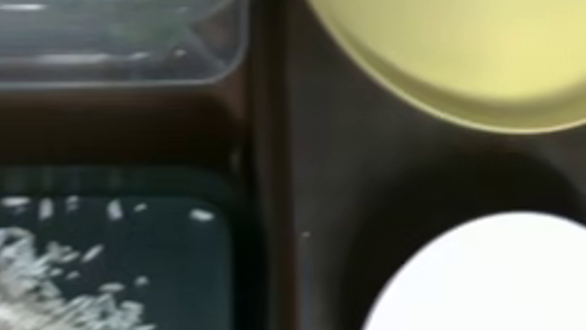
In camera coordinates, point (x=135, y=221) has a depth of 0.281 m.
From point (x=512, y=7) to point (x=337, y=128) it is 0.090 m.
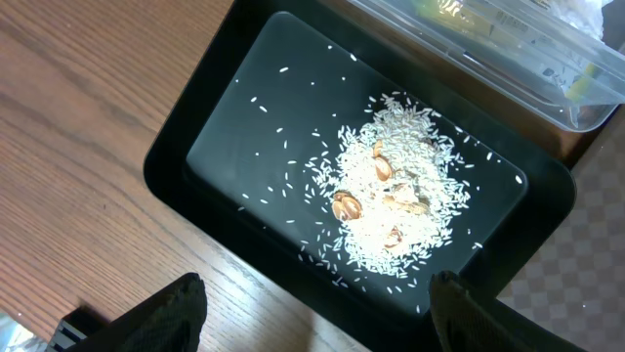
In camera coordinates, point (x=367, y=47) has a depth of 0.234 m.
From point (x=367, y=47) to point (x=290, y=53) it is 0.065 m.
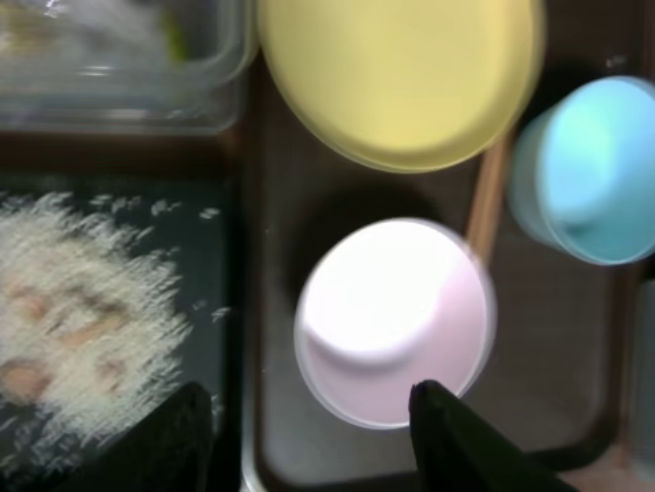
In camera coordinates, point (x=98, y=159) has a depth of 0.246 m.
From point (x=412, y=60) to point (x=449, y=361) it is 0.200 m.
